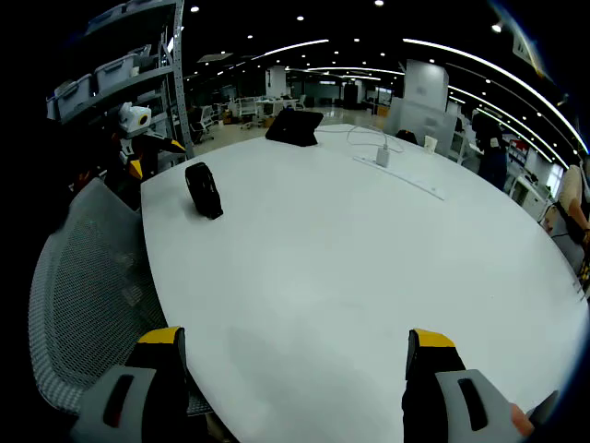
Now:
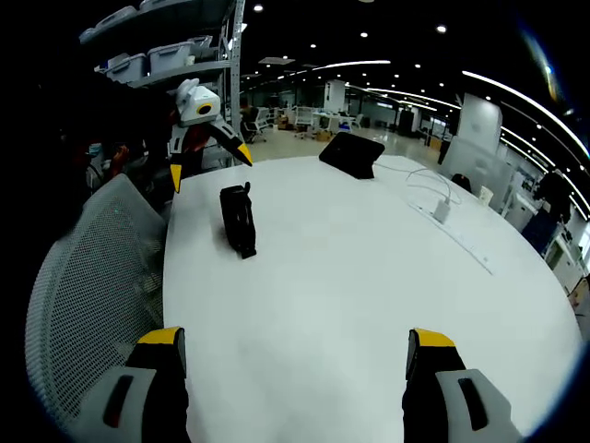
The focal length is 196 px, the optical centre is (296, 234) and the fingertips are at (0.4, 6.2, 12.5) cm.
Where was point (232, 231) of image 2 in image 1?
[200, 198]
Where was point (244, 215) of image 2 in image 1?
[208, 183]
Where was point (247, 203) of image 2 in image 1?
[209, 173]
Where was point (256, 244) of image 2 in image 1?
[222, 205]
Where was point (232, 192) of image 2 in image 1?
[196, 167]
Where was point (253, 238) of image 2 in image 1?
[218, 202]
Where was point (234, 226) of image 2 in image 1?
[201, 193]
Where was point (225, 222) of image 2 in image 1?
[192, 195]
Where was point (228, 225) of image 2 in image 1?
[195, 196]
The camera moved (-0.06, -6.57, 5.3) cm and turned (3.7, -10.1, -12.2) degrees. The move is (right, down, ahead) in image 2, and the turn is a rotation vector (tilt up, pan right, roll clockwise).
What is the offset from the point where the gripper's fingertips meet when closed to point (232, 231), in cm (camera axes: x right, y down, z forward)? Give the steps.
In image 1: (200, 198)
Lens distortion: too large to triangulate
Estimated depth: about 28.8 cm
Right of the camera: about -9.7 cm
Down from the camera: about -0.5 cm
From the fingertips = (right, down, depth) - fingertips = (-9.7, -0.5, 28.8) - (0.4, 6.2, 12.5) = (-10.1, -6.7, 16.3) cm
Is that point where the fingertips would close? no
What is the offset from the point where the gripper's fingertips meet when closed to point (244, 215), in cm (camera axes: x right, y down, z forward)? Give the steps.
In image 1: (208, 183)
Lens distortion: too large to triangulate
Estimated depth: about 28.5 cm
Right of the camera = (x - centre x) * depth / focal length = (244 - 296) * 28.5 / 196 = -7.6 cm
Down from the camera = (y - centre y) * depth / focal length = (215 - 234) * 28.5 / 196 = -2.8 cm
From the fingertips = (right, down, depth) - fingertips = (-7.6, -2.8, 28.5) - (0.4, 6.2, 12.5) = (-8.0, -9.0, 16.0) cm
Is that point where the fingertips would close? no
